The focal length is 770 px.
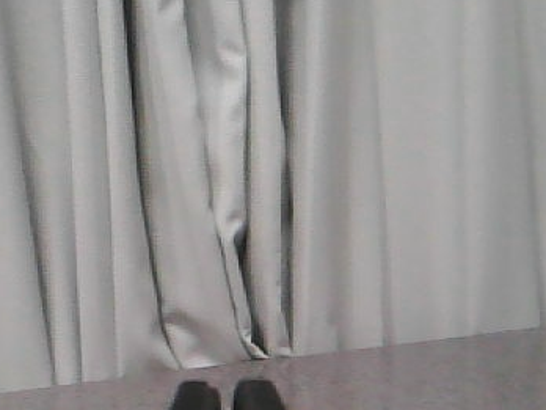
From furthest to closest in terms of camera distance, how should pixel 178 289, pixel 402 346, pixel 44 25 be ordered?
1. pixel 402 346
2. pixel 178 289
3. pixel 44 25

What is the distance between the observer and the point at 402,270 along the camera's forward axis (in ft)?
2.75

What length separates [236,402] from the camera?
104 millimetres

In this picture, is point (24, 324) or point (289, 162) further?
point (289, 162)

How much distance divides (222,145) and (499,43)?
0.32 meters

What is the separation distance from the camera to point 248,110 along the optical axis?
724 mm

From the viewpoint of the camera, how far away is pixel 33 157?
70.0 centimetres

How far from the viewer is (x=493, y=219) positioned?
83.5 cm

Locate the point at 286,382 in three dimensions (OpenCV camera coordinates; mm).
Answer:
(12, 160, 697)

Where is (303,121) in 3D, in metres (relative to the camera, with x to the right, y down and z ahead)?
(0.029, -0.081, 0.753)

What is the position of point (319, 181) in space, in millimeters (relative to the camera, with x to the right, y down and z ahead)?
(45, -23, 764)

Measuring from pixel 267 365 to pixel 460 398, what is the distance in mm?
187

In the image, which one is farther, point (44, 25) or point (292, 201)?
point (292, 201)

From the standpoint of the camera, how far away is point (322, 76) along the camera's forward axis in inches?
29.53

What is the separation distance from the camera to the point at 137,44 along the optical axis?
695 millimetres

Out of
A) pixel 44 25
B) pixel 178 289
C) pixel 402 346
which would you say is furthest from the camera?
pixel 402 346

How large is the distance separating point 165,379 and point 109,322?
0.07 metres

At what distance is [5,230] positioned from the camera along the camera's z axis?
0.68 meters

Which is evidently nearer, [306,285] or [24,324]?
[24,324]

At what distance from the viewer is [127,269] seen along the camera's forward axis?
70.2 centimetres

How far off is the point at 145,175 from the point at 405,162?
0.28 metres

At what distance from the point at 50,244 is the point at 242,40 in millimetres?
258

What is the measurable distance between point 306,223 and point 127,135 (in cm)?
19.6
